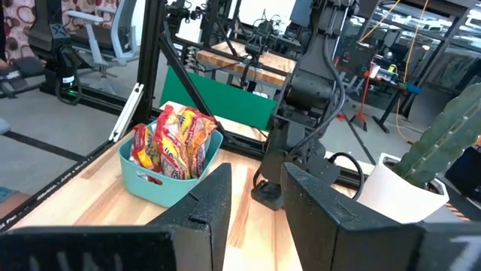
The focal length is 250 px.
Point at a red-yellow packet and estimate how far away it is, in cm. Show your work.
Pixel: (167, 135)
Opposite edges: (162, 112), (177, 179)
Size in the image = √((177 − 162)² + (179 − 112)²) = 69 px
True size ≈ 12.2 cm
Distance = focal length × true size ÷ size in the image = 250 × 12.2 ÷ 69 = 44.2 cm
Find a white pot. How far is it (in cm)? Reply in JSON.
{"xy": [396, 199], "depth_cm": 46.4}
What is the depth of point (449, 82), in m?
4.055
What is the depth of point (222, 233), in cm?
7.7
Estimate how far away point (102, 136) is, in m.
2.056
